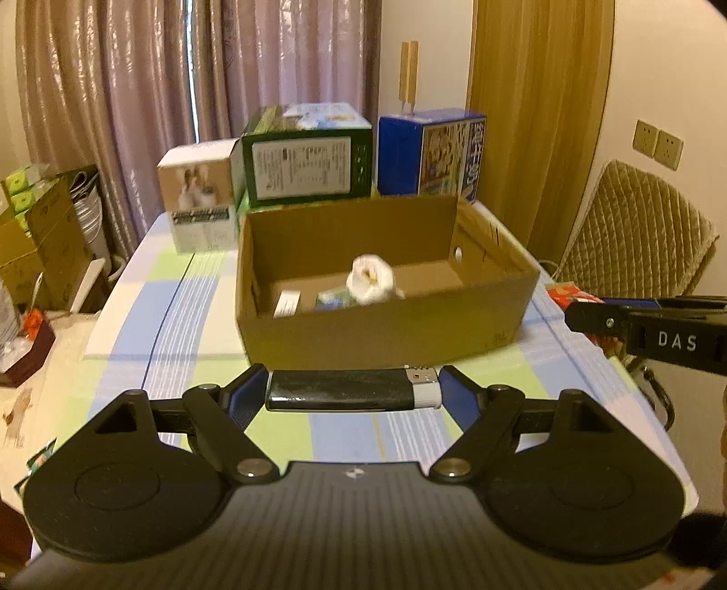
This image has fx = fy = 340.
the open cardboard box @ [386, 327] depth from viewpoint - 0.334 meters
depth of the small white carton @ [287, 303] - 0.439 meters
the white box @ [200, 200] behind the black lighter @ [352, 391] (depth) - 0.392 meters
